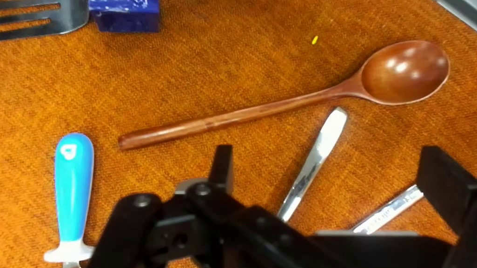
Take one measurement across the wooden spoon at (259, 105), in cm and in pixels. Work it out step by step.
True size ≈ 22.9 cm
Edges: (119, 138), (449, 62)
Apparent size = √((449 - 119)² + (138 - 62)²) = 339 px
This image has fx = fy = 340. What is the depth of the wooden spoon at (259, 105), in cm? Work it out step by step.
Distance = focal length · true size / apparent size = 340 · 22.9 / 339 = 23.0 cm
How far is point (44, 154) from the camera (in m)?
0.241
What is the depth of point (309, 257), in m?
0.077
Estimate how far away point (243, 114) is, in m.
0.234
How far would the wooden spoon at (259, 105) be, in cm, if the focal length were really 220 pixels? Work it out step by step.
Distance = focal length · true size / apparent size = 220 · 22.9 / 339 = 14.9 cm
